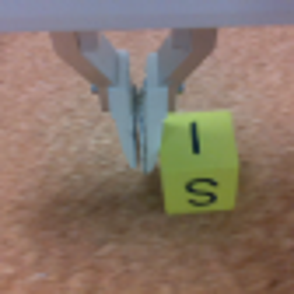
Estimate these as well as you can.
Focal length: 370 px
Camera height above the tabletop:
16.3 cm
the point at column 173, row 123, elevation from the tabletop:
3.6 cm
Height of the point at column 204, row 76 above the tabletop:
0.0 cm
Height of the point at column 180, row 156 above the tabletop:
3.5 cm
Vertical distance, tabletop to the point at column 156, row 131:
3.4 cm
